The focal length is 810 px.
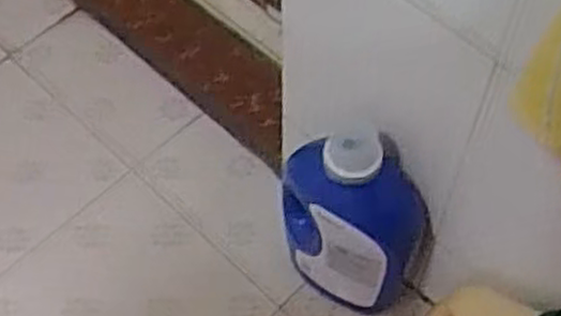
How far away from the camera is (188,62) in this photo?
4.103ft

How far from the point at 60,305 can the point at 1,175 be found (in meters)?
0.232

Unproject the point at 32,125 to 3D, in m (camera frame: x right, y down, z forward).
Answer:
(-0.375, -0.049, 1.224)

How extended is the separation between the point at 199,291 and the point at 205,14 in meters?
0.453

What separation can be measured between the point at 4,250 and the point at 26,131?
19.8 centimetres

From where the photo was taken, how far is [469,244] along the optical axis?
0.880 metres

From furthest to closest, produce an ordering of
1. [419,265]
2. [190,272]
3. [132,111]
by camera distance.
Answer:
[132,111]
[190,272]
[419,265]

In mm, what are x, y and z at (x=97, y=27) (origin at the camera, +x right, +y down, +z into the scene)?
(-296, -212, 1310)

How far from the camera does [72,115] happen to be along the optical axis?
1.235 metres

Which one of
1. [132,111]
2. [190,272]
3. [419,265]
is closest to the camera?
[419,265]

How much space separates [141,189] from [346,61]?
0.385 metres

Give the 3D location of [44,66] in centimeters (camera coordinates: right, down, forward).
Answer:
(-37.8, -14.6, 129.3)

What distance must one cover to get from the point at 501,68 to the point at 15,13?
0.935 metres

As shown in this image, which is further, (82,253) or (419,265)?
(82,253)

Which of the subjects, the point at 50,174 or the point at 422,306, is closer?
the point at 422,306

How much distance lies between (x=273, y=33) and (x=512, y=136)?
551 mm

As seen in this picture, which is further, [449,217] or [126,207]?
[126,207]

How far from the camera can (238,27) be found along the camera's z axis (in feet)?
4.085

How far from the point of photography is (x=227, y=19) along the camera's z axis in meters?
1.262

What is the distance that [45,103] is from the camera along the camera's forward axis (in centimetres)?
124.5

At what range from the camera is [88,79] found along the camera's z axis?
4.145 feet

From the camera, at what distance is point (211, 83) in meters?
1.219

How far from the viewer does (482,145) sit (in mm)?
749
